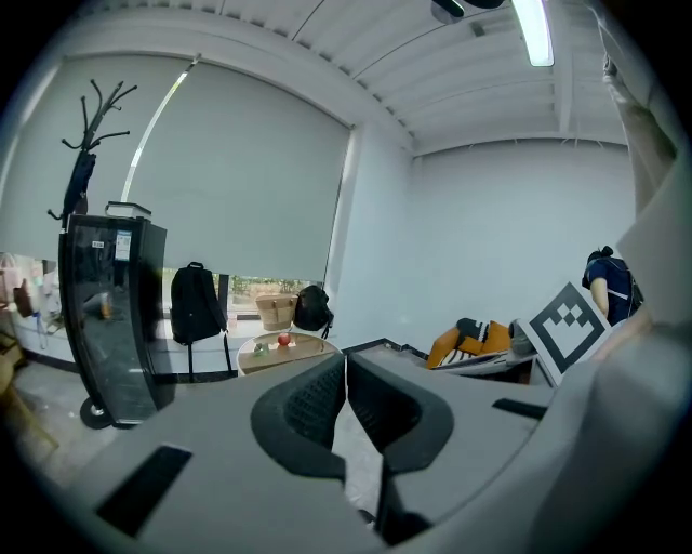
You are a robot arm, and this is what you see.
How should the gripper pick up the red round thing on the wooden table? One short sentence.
Close the fingers gently around its sides and lift it straight up.

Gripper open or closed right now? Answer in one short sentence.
The gripper looks nearly closed, with the finger tips close together.

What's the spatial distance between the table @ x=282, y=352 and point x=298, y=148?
Roughly 169 cm.

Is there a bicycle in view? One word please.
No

